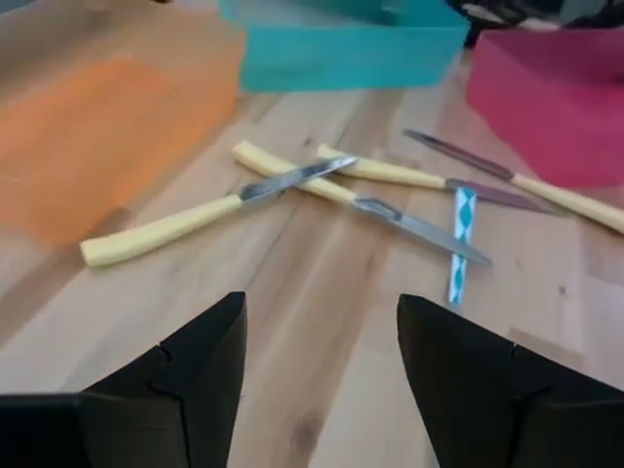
**How far away along the pointing direction is the teal-and-white patterned handle located at 466,195 from the gripper fingertips?**
Roughly 23.3 centimetres.

**my fingertips and the blade located at 416,226, less than 15 centimetres apart?**
no

**How far is the knife located at 111,248 from me, looking through this camera?**
Estimated at 26.9 centimetres.

**From the wrist camera, does the teal-and-white patterned handle located at 466,195 show up left or right of the gripper?**
The teal-and-white patterned handle located at 466,195? right.

**What lateral correction lines the TCP up with the knife located at 111,248?**
12.1 centimetres to the left.

